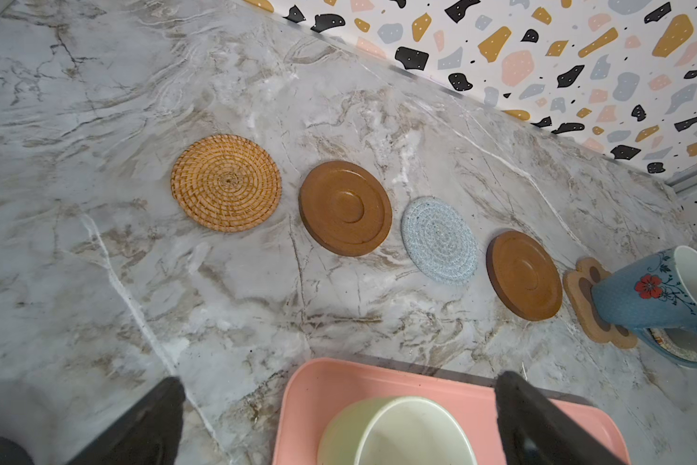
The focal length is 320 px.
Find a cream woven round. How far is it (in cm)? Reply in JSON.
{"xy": [225, 177], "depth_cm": 32.7}
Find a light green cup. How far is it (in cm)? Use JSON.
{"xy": [391, 438], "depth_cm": 24.8}
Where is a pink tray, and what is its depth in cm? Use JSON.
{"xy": [329, 383], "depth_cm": 28.0}
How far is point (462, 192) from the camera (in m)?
0.445
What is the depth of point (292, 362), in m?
0.280
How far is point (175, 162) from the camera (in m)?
0.321
